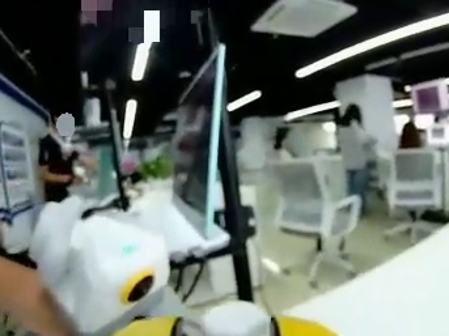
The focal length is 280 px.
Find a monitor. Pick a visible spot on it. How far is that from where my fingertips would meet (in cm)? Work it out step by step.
Where the fingertips would meet: at (244, 309), depth ≈ 12.8 cm
Monitor: at (203, 198), depth ≈ 35.0 cm
Forward = object depth - fingertip depth = 35.0 - 12.8 = 22.2 cm
Right of the fingertips ≈ -3.4 cm
Down from the fingertips ≈ -5.3 cm
Straight-line distance = sqrt(forward^2 + right^2 + down^2) = sqrt(22.2^2 + (-3.4)^2 + (-5.3)^2) = 23.1 cm
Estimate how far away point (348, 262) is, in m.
2.234
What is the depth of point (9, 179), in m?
2.687
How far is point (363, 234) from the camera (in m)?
2.817
